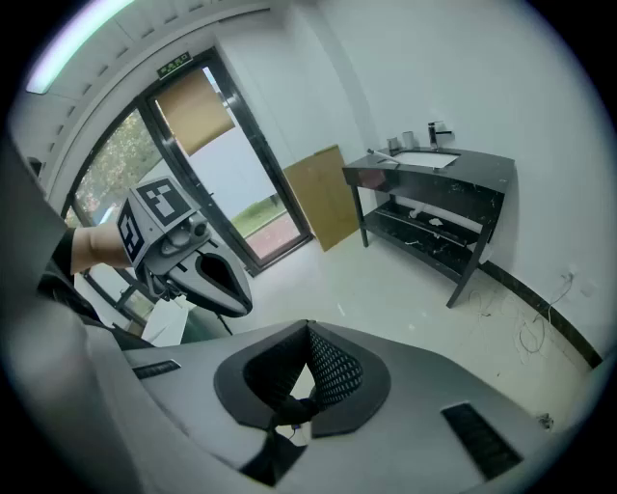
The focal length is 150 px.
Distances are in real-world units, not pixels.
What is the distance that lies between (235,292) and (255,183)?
7.069 ft

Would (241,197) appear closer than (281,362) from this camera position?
No

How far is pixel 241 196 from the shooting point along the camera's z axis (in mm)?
1965

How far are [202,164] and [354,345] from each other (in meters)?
2.416

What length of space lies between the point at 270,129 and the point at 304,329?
2.166m

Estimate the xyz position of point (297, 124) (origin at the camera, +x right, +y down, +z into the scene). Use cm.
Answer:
(-14.1, -152.5, 148.2)

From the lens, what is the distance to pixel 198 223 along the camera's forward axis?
5.73 inches

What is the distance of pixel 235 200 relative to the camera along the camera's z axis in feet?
6.426

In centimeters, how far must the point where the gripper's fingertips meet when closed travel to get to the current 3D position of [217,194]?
231.1

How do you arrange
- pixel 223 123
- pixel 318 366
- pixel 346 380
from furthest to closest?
pixel 223 123, pixel 318 366, pixel 346 380

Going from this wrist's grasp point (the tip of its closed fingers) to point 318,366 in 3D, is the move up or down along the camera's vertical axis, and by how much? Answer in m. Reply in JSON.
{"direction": "down", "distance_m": 0.029}

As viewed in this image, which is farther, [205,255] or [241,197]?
[241,197]

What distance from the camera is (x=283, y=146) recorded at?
1.649 metres

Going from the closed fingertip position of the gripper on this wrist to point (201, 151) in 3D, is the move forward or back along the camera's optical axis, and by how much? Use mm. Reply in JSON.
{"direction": "forward", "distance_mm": 1381}

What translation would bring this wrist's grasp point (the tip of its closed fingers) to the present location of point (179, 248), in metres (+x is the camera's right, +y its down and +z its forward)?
(-0.136, -0.053, 0.024)

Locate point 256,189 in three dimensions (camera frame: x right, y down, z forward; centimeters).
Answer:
(-76.2, -86.5, 198.8)

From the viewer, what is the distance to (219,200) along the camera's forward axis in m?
1.867

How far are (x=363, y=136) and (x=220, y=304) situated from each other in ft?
5.930

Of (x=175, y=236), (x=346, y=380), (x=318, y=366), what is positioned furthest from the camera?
(x=175, y=236)

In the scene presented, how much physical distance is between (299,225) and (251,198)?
870mm

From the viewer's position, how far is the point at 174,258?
0.414 ft

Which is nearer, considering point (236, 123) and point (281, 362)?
point (281, 362)

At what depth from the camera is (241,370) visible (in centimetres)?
4.7

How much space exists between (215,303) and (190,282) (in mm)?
34

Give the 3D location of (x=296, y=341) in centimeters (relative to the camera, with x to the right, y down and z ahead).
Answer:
(-0.8, 6.2, 8.8)

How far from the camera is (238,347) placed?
2.47 inches

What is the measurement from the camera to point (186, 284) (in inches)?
4.71
